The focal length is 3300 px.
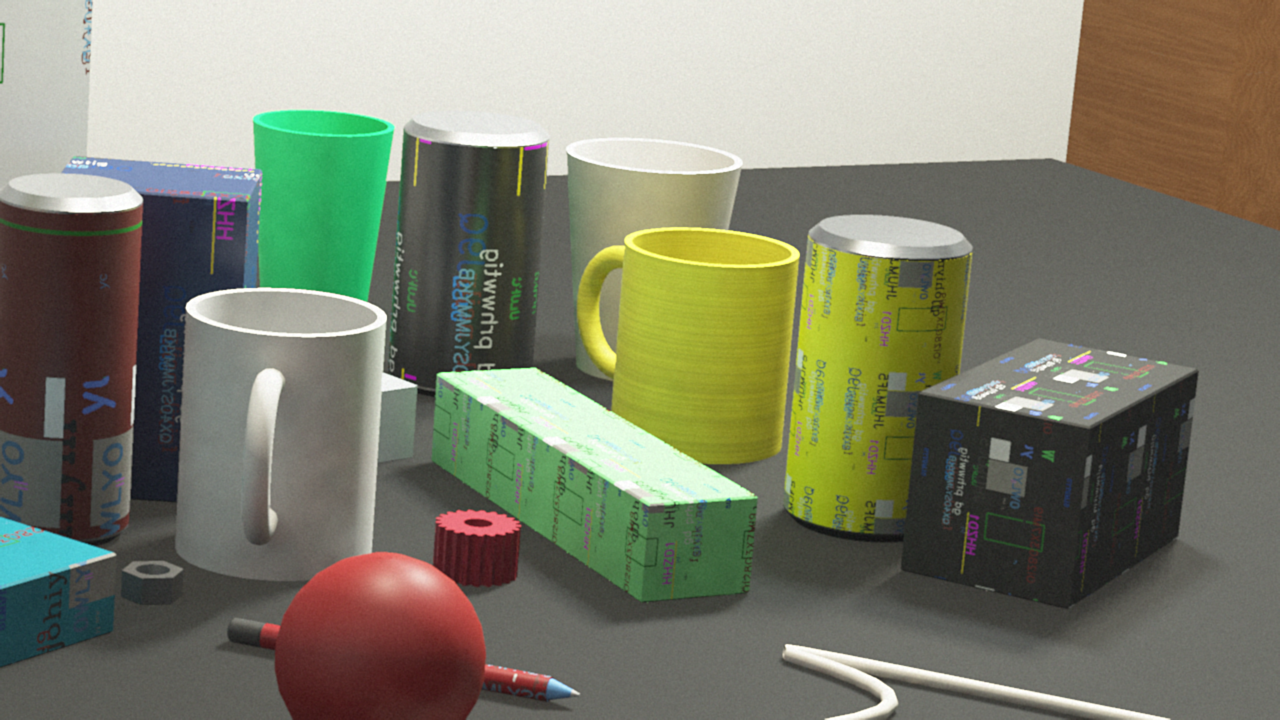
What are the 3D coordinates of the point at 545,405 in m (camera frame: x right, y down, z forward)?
(-0.038, 0.018, 1.342)

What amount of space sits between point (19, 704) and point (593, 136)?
100.9 cm

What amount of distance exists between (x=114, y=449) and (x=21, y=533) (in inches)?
3.37

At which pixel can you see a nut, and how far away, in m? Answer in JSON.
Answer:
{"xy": [152, 582], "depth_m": 1.178}

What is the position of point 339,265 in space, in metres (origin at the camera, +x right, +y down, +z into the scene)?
(-0.140, -0.044, 1.541)

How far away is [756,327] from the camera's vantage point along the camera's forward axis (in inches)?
55.55

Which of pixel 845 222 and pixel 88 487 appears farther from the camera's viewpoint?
pixel 845 222

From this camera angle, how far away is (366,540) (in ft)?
4.075

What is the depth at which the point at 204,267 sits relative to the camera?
1.280 metres

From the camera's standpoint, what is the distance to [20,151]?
4.328 ft

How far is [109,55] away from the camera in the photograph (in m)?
1.858

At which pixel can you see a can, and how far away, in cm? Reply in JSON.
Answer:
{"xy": [68, 352], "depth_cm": 121.1}

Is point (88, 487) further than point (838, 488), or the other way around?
point (838, 488)

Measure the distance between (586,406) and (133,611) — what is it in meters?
0.245

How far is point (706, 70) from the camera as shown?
81.36 inches

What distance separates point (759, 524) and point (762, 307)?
0.377 feet

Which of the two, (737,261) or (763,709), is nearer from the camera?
(763,709)

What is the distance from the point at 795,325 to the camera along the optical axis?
1.686 meters

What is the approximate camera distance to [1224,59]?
12.952 feet
